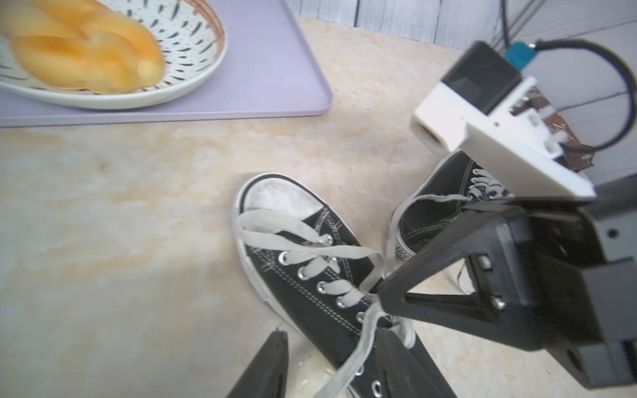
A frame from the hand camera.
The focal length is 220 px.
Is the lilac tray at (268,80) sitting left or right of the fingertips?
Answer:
left
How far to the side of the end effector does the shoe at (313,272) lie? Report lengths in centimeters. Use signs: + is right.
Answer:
-0.9
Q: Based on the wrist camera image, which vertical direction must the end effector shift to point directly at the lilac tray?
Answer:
up
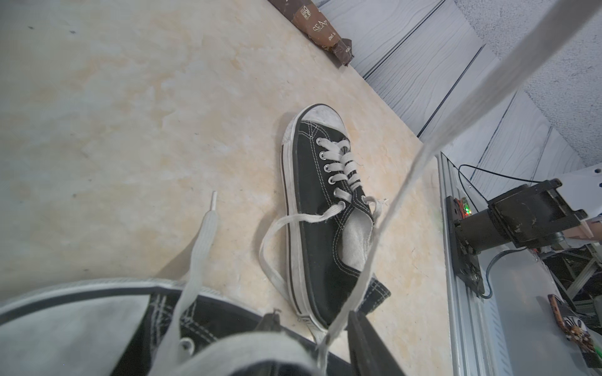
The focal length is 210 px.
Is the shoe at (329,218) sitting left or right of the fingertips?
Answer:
right
